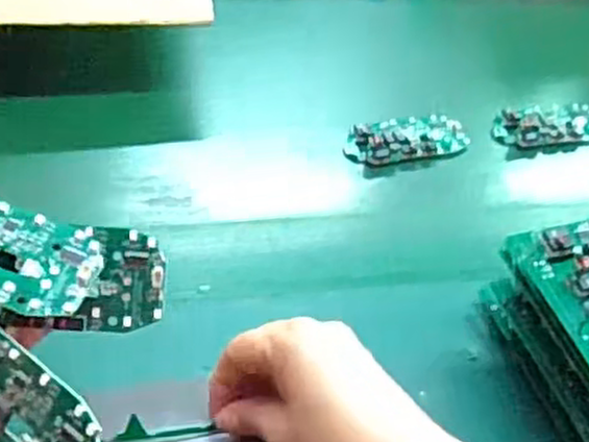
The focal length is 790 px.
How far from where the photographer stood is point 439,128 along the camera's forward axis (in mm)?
632

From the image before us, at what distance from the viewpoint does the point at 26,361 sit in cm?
29.1

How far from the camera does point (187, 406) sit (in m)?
0.423

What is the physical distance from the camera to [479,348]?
1.573 ft

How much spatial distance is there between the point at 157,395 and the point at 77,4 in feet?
1.064

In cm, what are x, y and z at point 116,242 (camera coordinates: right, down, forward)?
(-7.7, 0.9, 33.3)

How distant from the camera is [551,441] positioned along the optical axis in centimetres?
43.3

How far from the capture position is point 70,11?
1.919 feet

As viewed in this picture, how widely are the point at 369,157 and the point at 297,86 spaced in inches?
4.86

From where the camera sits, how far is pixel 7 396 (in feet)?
0.960

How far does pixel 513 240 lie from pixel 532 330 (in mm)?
52

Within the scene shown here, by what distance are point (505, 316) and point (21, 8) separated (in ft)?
1.366

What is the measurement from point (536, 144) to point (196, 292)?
0.304 meters

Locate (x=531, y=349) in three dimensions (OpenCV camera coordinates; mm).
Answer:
(131, 72, 450)

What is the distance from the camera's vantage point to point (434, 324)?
19.59 inches

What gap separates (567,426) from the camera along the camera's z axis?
0.431 metres

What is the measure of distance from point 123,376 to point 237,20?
0.380 meters

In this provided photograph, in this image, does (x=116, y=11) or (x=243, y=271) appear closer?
(x=243, y=271)

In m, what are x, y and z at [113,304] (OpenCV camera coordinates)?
(-0.079, 0.036, 0.333)
